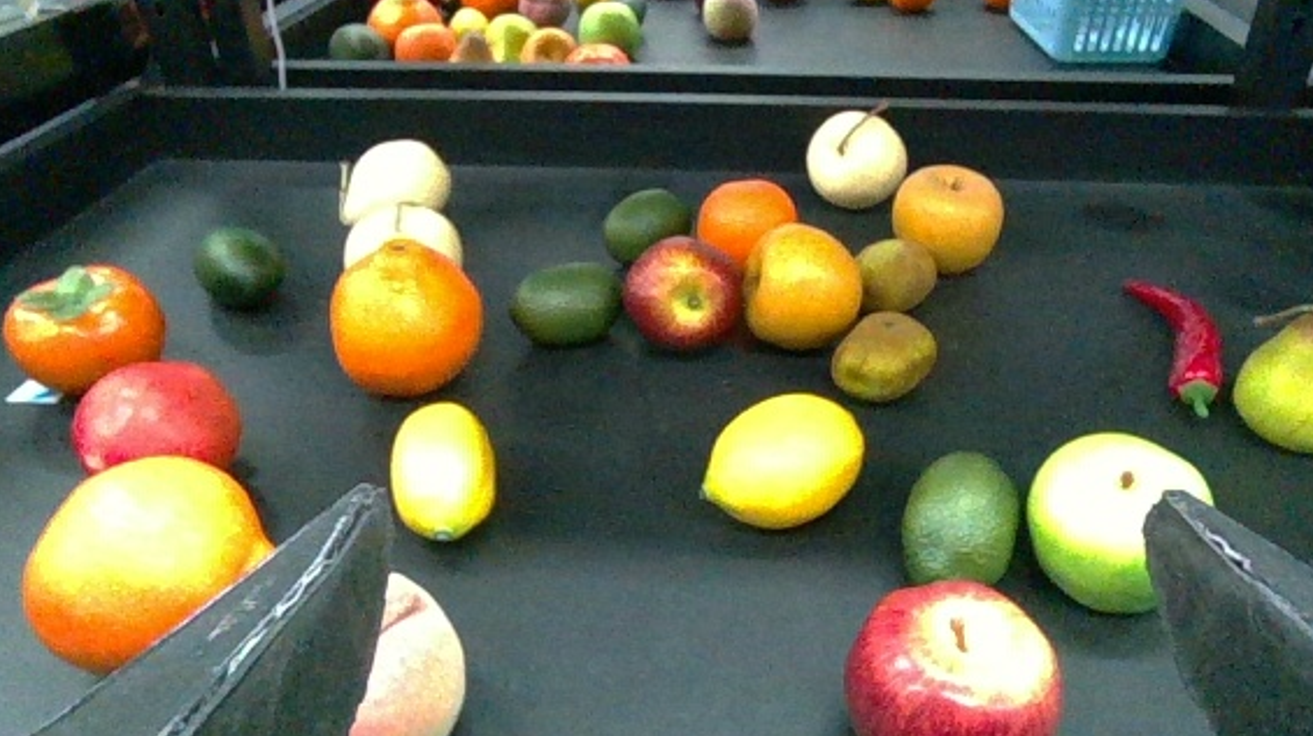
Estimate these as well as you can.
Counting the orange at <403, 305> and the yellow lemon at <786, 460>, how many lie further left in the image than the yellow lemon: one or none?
one
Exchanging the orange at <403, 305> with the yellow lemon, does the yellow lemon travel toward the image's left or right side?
left
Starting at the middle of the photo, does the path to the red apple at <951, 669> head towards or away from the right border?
towards
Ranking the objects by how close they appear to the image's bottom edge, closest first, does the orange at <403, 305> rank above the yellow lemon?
no
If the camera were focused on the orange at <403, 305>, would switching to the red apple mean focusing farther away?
no
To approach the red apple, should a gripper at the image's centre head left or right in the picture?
right
